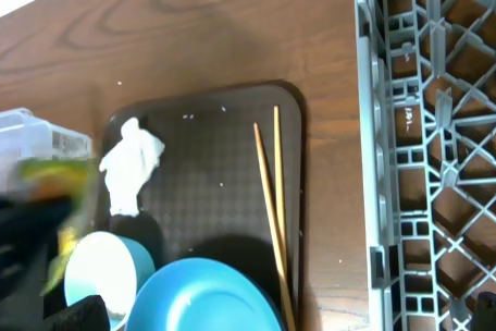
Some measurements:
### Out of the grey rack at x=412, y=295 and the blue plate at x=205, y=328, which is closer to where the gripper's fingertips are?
grey rack

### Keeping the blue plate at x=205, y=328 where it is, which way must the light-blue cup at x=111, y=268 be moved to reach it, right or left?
right

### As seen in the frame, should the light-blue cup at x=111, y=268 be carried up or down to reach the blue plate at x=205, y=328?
down

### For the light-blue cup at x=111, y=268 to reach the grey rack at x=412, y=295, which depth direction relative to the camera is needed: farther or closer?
closer

